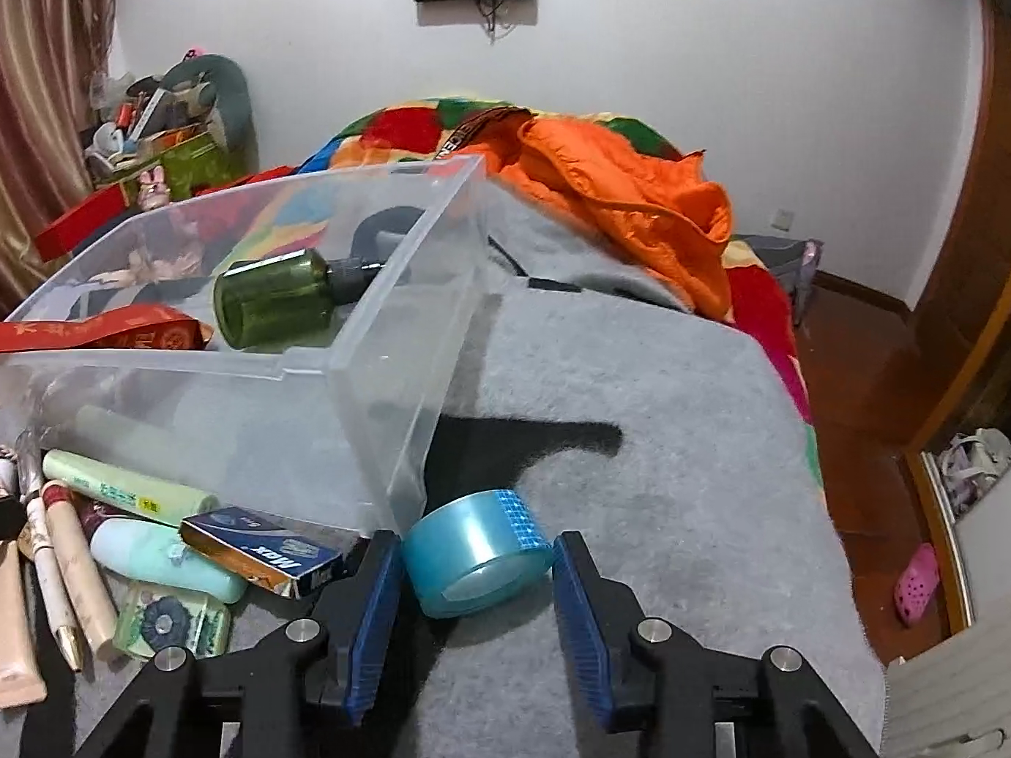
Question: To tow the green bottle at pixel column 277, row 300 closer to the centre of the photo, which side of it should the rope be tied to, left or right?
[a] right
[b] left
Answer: a

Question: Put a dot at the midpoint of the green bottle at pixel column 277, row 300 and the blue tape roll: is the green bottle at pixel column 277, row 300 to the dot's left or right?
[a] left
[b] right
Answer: a

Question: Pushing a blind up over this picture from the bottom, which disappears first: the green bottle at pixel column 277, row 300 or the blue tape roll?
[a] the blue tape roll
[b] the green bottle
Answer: a

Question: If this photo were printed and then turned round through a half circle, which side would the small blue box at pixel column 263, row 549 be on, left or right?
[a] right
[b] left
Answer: a

